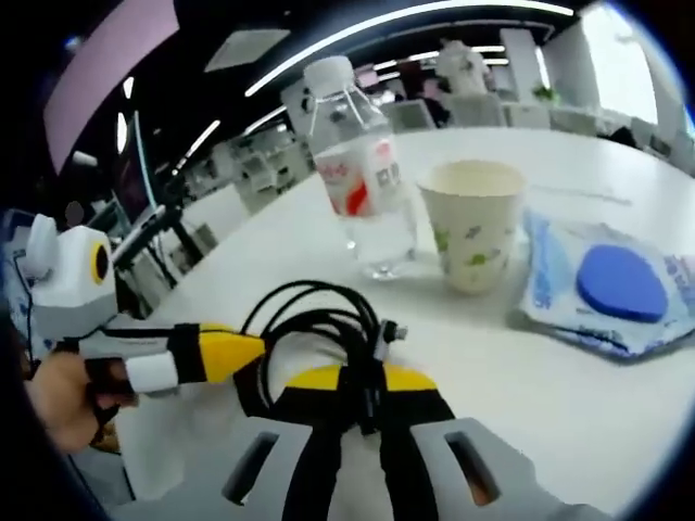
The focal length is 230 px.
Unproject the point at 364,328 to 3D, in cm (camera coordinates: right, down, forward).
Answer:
(0.4, 4.2, 14.8)

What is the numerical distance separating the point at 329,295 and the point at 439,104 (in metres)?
2.204

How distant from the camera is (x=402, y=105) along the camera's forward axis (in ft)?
5.842

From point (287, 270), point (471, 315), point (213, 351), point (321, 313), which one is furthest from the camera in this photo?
point (287, 270)

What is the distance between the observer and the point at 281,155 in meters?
3.606

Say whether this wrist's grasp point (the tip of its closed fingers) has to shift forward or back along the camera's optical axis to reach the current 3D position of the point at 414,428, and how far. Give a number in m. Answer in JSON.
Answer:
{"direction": "back", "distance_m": 0.073}

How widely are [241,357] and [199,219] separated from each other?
181.3 centimetres

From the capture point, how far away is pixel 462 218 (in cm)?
11.6

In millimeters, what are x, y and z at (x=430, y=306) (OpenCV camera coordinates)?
(52, 30, 159)

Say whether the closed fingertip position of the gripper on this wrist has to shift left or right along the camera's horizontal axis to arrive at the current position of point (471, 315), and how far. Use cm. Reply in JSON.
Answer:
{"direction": "right", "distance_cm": 6.6}

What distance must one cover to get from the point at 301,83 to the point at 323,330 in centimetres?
526.5

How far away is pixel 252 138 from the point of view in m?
4.119

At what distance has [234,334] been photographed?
0.128 m

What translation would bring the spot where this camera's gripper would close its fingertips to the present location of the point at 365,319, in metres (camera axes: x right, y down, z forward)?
(-0.007, -0.019, 0.023)

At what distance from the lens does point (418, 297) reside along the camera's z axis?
0.170m

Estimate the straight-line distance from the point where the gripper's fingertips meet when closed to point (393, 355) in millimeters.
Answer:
15

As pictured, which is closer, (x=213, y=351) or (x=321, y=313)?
(x=213, y=351)

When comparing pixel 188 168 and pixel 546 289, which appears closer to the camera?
pixel 546 289

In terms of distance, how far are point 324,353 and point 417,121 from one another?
225.0 centimetres

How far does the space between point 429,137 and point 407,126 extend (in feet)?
5.265

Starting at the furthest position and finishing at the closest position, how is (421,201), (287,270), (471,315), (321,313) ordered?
(421,201), (287,270), (321,313), (471,315)

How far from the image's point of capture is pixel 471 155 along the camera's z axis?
40.2 cm

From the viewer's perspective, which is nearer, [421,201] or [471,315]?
[471,315]

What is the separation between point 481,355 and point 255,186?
3381 mm

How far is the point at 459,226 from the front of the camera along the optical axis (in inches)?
4.76

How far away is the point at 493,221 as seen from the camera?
0.358 feet

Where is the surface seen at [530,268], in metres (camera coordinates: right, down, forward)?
(0.116, 0.002, 0.125)
